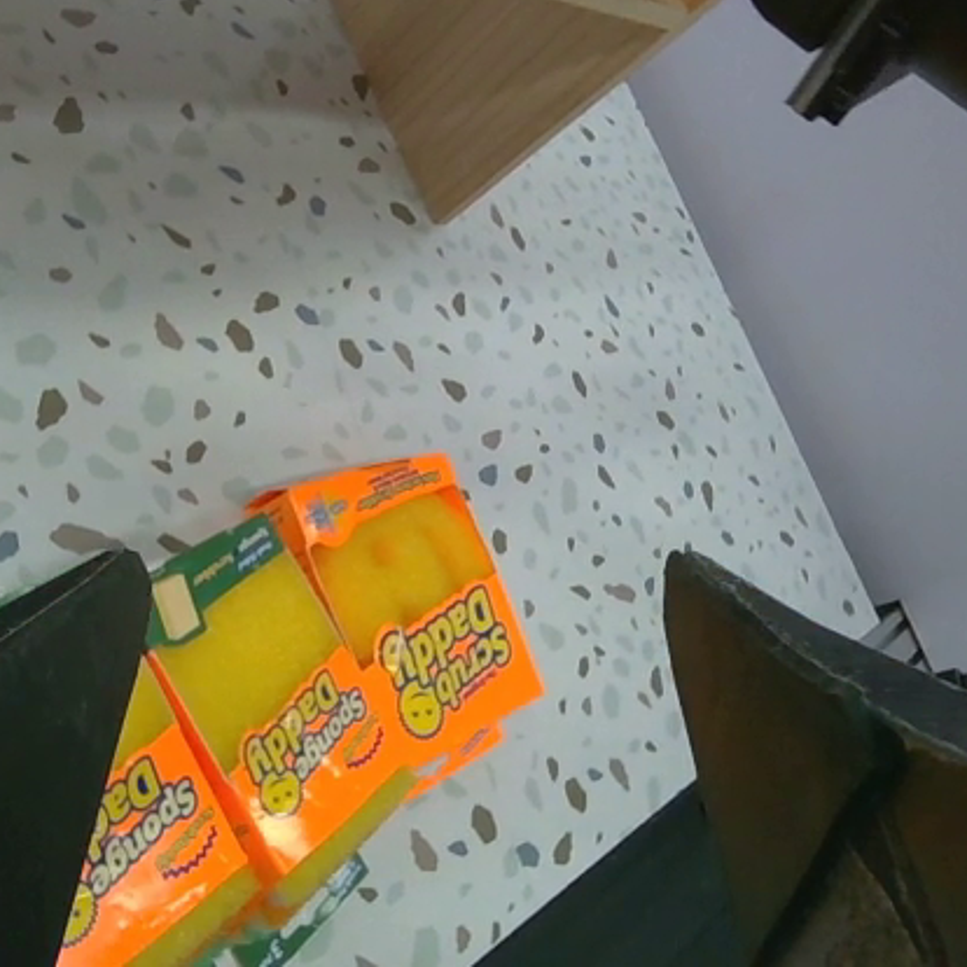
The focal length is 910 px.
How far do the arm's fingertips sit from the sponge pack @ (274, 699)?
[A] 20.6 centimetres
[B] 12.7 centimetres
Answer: [A]
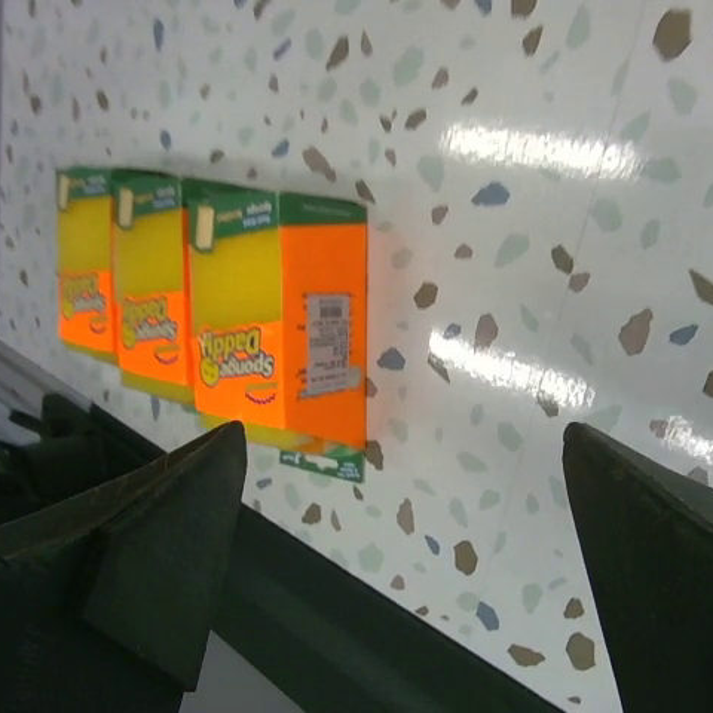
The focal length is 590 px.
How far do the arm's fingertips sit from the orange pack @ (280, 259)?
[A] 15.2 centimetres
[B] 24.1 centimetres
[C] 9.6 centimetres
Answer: [A]
